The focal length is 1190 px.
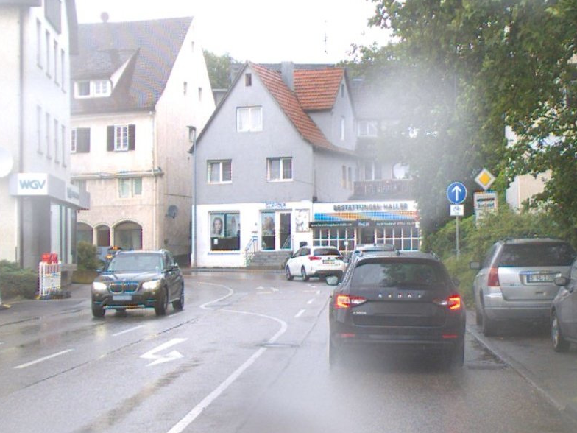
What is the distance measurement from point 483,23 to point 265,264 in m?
50.3

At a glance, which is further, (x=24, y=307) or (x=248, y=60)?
(x=248, y=60)

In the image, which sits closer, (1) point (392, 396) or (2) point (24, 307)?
(1) point (392, 396)

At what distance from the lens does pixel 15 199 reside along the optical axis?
129 ft

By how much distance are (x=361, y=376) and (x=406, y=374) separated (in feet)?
1.94

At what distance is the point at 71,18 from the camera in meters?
48.6

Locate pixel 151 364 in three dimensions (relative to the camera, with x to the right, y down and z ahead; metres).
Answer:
(-1.82, 1.89, 16.14)

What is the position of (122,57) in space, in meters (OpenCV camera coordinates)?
(-10.56, -9.65, 77.61)

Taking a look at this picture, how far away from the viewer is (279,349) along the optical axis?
1790cm

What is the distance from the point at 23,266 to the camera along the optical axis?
39055 millimetres

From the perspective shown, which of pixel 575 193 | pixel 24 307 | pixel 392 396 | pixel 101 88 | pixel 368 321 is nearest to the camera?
pixel 392 396

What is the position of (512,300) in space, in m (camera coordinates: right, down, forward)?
(3.90, 1.38, 20.41)

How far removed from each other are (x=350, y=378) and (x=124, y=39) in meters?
68.0

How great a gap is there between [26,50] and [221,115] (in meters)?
32.4

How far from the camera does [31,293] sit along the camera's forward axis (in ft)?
125

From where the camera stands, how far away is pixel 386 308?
552 inches

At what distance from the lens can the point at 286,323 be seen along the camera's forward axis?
24.1 m

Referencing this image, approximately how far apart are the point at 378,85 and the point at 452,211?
54.8 ft

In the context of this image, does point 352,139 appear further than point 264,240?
Yes

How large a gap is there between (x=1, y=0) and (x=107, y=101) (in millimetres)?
36259

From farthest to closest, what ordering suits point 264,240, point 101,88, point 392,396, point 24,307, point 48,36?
1. point 101,88
2. point 264,240
3. point 48,36
4. point 24,307
5. point 392,396

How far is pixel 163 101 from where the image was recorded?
74077 millimetres

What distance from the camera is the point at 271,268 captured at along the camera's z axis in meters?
67.7
